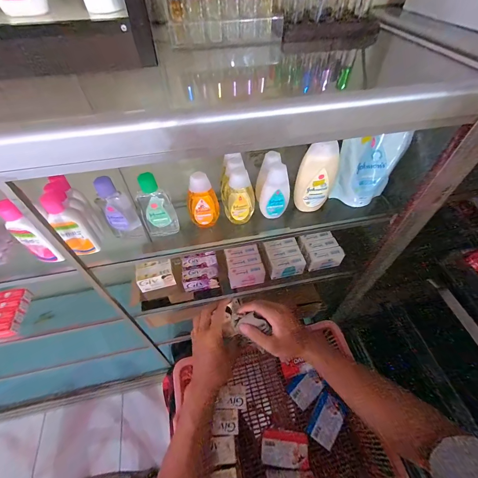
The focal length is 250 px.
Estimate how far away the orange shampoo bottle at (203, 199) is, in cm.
45.9
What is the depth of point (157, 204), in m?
0.43
